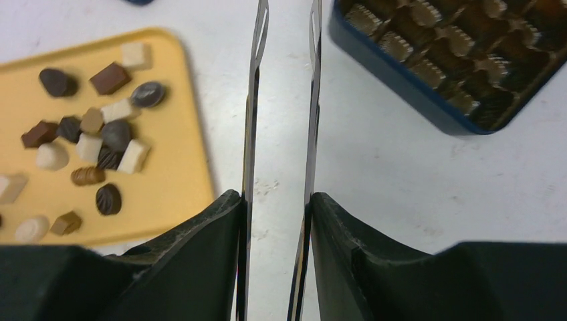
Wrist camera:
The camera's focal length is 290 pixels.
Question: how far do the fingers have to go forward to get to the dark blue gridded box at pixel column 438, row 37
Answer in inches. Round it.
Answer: approx. 6 inches

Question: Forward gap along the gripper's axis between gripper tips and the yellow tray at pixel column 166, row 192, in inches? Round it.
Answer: approx. 4 inches

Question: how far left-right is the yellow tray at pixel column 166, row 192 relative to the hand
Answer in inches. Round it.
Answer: left by 5 inches

